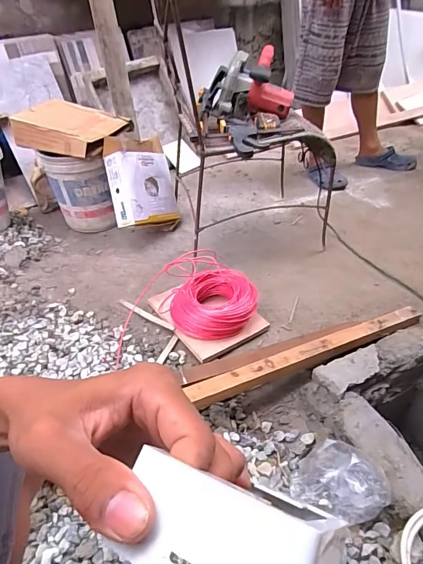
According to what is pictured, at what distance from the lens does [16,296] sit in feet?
4.22

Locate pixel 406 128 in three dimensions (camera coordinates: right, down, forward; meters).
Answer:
(1.036, -0.812, 2.142)

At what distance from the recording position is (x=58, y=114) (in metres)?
1.46

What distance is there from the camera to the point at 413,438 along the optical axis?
3.554ft

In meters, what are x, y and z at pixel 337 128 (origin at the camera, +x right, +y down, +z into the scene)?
(0.644, -0.785, 2.061)

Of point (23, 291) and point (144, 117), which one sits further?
point (144, 117)

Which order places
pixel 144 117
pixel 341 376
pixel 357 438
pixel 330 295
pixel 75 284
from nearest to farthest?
pixel 357 438, pixel 341 376, pixel 330 295, pixel 75 284, pixel 144 117

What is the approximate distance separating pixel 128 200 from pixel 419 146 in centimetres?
148.6

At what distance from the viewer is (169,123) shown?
77.31 inches

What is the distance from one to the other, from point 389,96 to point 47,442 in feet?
8.54

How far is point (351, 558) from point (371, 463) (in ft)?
0.52

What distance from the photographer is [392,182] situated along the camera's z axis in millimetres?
1724

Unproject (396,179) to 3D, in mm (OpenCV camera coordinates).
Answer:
(800, -443, 1740)

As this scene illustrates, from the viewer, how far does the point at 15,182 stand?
6.075 feet

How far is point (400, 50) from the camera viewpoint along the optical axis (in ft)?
7.54

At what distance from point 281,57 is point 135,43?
0.87 m

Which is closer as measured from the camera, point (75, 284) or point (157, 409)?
point (157, 409)

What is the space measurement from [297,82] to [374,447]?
1.27 meters

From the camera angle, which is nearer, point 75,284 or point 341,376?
point 341,376

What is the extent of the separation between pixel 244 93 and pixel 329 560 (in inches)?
44.95

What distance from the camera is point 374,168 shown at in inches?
71.83

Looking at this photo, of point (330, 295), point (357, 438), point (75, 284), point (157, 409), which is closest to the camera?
point (157, 409)

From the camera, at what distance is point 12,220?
1.65 metres
